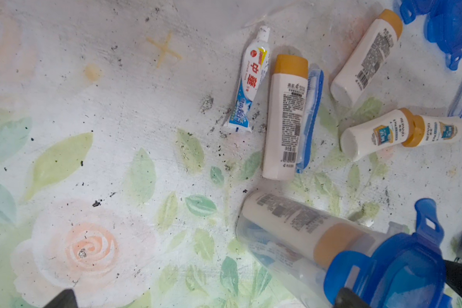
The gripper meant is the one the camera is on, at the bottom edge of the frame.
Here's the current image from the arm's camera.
1. Where along the depth axis is the toiletry kit cup at (284, 238), counting from the camera?
About 21.3 cm
2. Is the toiletry kit cup at (284, 238) to the gripper's left or to its right?
Right
